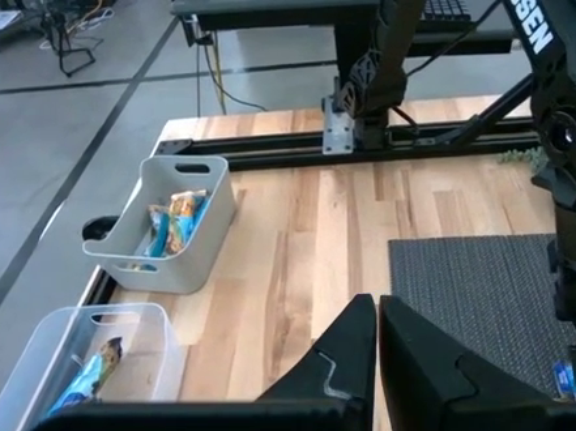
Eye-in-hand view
Question: What's the actual width across the white bin at [174, 274]?
Answer: Best guess: 220 millimeters.

Question: So how far away from us is the white bin at [174, 274] in this picture?
Answer: I'd say 518 millimeters.

